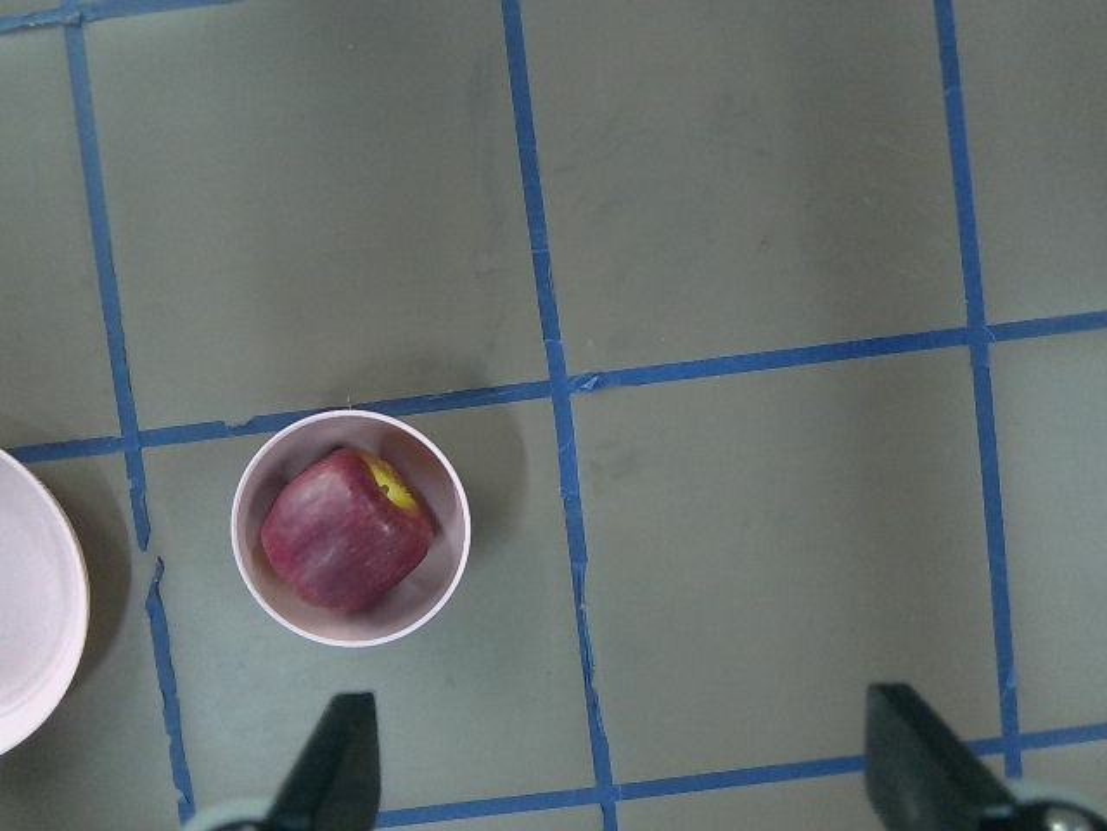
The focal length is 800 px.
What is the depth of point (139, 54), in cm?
44.1
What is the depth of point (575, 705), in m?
0.463
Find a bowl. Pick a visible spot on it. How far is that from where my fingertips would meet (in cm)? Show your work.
Where the fingertips would meet: pixel (616, 707), depth: about 16.0 cm
Bowl: pixel (454, 502), depth: about 43.4 cm
Forward = object depth - fingertip depth = 43.4 - 16.0 = 27.4 cm
Right of the fingertips: about -6.7 cm
Down from the fingertips: about -1.2 cm
Straight-line distance = sqrt(forward^2 + right^2 + down^2) = sqrt(27.4^2 + (-6.7)^2 + (-1.2)^2) = 28.2 cm
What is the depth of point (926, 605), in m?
0.458
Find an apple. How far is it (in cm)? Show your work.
Position in the image: (348, 532)
Edge pixels: (287, 585), (403, 479)
Span in pixels = sqrt((403 - 287)^2 + (585 - 479)^2) = 157 px
True span: about 7.7 cm
Distance = focal length * true span / span in pixels = 800 * 7.7 / 157 = 39.2 cm
